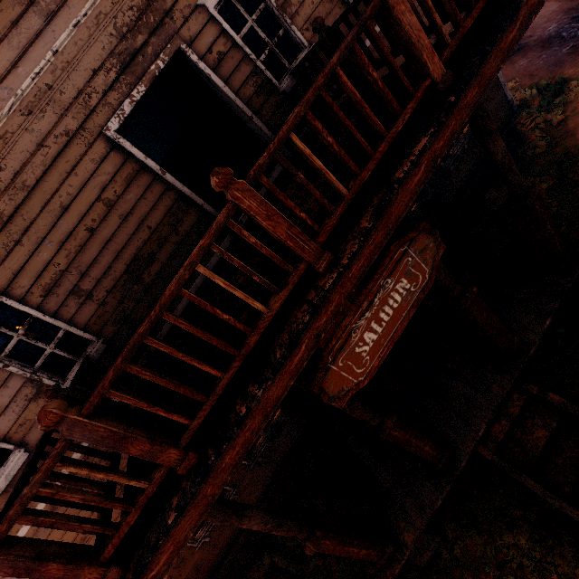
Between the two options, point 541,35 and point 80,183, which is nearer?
point 80,183

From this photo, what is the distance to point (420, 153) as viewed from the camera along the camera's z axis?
235 centimetres

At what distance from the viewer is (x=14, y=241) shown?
13.0 feet

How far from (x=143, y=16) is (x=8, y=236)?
3.56 meters

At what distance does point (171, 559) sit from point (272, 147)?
317 cm

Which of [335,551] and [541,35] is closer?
[335,551]

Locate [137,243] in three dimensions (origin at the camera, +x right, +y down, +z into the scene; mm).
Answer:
(-2407, -721, 4570)

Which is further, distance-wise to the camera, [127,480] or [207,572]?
[207,572]

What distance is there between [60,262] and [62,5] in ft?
10.8

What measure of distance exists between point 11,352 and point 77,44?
10.4m

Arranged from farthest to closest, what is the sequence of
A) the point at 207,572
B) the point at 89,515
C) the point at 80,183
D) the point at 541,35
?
1. the point at 541,35
2. the point at 207,572
3. the point at 89,515
4. the point at 80,183

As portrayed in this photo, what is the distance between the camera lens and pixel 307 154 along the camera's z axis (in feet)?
7.10

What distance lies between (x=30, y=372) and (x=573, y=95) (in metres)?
13.2

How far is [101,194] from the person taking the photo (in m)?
4.26

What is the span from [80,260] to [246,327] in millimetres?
3543

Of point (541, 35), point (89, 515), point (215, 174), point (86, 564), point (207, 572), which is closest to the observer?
point (215, 174)

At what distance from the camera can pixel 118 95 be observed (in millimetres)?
4090

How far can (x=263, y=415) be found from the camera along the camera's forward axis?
2.29 metres

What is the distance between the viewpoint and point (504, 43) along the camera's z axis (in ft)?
8.22

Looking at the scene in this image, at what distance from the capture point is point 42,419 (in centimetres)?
180

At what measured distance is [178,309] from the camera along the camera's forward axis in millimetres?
5027

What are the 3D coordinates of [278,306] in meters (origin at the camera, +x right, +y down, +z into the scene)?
(-0.09, 0.13, 2.31)

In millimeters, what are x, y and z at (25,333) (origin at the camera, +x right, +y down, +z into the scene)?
(-10170, 1692, 11164)
